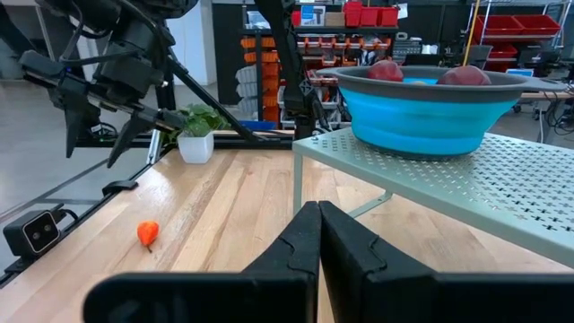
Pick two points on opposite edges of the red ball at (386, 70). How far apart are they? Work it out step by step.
Real size: about 4.2 cm
Opposite edges: (368, 68), (402, 72)
Apparent size = sqrt((402 - 368)^2 + (72 - 68)^2) = 34 px
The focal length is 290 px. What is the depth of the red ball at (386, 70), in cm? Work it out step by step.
Distance from the camera = focal length * real size / apparent size = 290 * 4.2 / 34 = 35.8 cm
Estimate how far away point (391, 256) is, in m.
0.064
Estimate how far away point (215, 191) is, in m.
0.562
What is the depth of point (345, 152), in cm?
32.2
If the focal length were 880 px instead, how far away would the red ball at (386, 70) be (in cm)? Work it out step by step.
Distance from the camera = focal length * real size / apparent size = 880 * 4.2 / 34 = 108.7 cm
